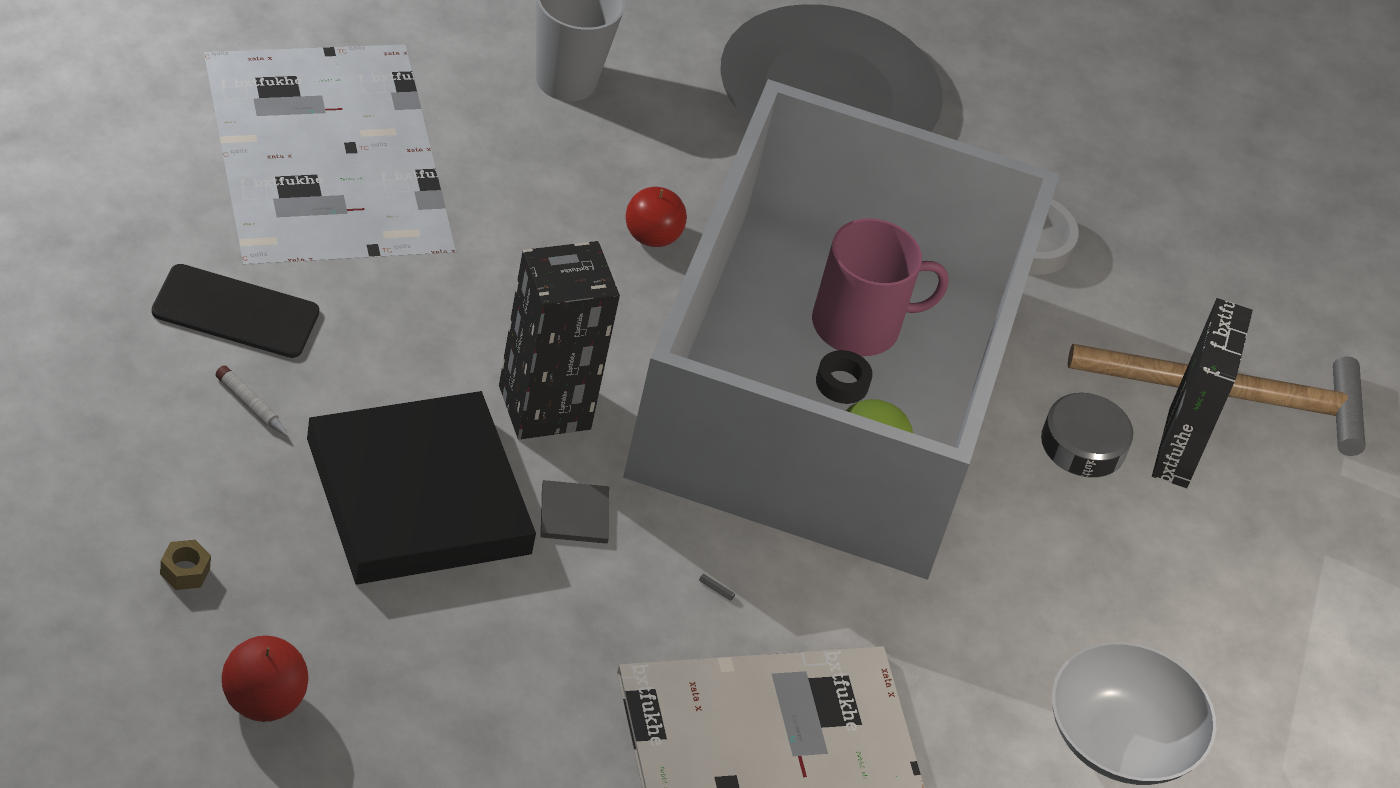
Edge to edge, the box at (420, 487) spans 0.6 feet.
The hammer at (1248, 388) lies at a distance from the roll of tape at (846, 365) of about 1.3 feet.
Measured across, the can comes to 0.3 feet.
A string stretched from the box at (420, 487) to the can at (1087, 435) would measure 2.1 feet.
